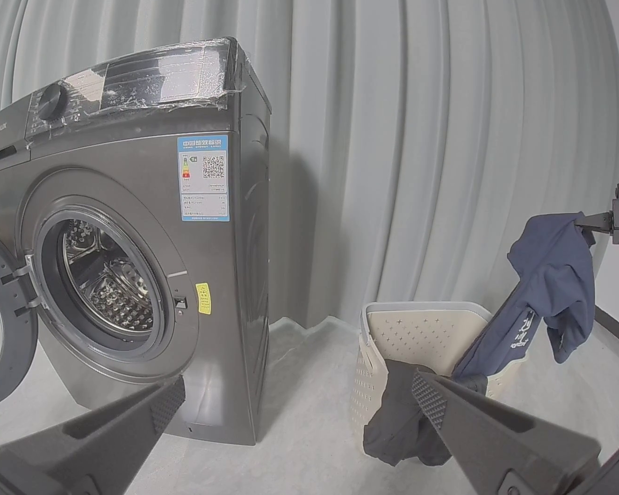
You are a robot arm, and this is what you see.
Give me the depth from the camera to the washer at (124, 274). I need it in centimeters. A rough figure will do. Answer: 64 centimeters.
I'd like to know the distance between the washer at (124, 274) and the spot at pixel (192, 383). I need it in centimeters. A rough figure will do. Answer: 46 centimeters.
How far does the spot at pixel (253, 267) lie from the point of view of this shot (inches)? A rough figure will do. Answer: 17 inches.
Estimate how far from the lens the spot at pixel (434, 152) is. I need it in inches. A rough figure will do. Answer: 31 inches.
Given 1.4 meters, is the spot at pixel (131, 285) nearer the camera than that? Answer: Yes.
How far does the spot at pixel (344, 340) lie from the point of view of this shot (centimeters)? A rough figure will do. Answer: 96 centimeters.
